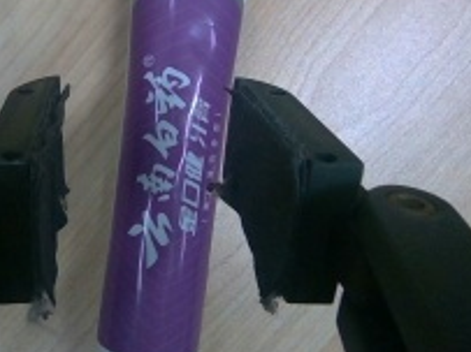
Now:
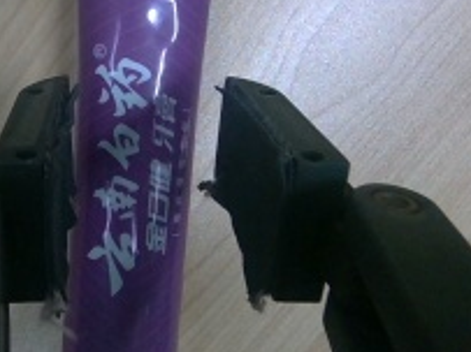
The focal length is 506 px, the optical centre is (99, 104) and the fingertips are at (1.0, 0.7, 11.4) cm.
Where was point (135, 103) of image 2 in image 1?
[176, 104]
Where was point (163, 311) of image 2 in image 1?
[192, 286]
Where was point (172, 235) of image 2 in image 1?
[202, 220]
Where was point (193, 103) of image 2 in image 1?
[223, 108]
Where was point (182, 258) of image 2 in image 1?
[209, 243]
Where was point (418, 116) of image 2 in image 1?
[421, 141]
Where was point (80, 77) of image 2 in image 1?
[130, 82]
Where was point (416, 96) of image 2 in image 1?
[418, 123]
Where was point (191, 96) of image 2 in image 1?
[222, 102]
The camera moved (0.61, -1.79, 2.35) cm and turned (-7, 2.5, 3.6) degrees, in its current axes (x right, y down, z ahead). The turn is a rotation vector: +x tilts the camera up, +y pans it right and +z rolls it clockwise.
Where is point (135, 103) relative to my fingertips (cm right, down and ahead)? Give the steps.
Same point in image 1: (176, 104)
Lens distortion: small
With the camera's turn undone = (176, 104) rotated by (7, -2.5, -3.6) degrees = (152, 38)
Disparity in y = 38 - 103 = -65 px
Pixels from centre = 38 - 104 = -66 px
Depth = (focal length * move down - pixels from centre * move ahead) / disparity = (506 * (-1.79) - (-66) * 2.35) / (-65) = (-905.74 - (-155.1)) / (-65) = -750.64 / (-65) = 11.5 cm
Right of the camera = (x - centre x) * depth / focal length = (135 - 99) * 11.5 / 506 = 0.8 cm
Down from the camera = (y - centre y) * depth / focal length = (103 - 104) * 11.5 / 506 = 0.0 cm
Offset = (right, down, depth) - fingertips = (0.8, 0.0, 11.5) - (1.0, 0.7, 11.4) = (-0.2, -0.7, 0.1) cm
If I closed now, would that point be between the fingertips? yes
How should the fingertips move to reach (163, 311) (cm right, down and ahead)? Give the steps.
Same point in image 1: (192, 286)
Lens distortion: small
With the camera's turn undone = (192, 286) rotated by (7, -2.5, -3.6) degrees = (175, 213)
Disparity in y = 213 - 311 = -98 px
Pixels from centre = 213 - 104 = 109 px
Depth = (focal length * move down - pixels from centre * move ahead) / disparity = (506 * (-1.79) - 109 * 2.35) / (-98) = (-905.74 - 256.15) / (-98) = -1161.89 / (-98) = 11.9 cm
Right of the camera = (x - centre x) * depth / focal length = (163 - 99) * 11.9 / 506 = 1.5 cm
Down from the camera = (y - centre y) * depth / focal length = (311 - 104) * 11.9 / 506 = 4.9 cm
Offset = (right, down, depth) - fingertips = (1.5, 4.9, 11.9) - (1.0, 0.7, 11.4) = (0.5, 4.2, 0.5) cm
If I closed now, would that point be between the fingertips? no
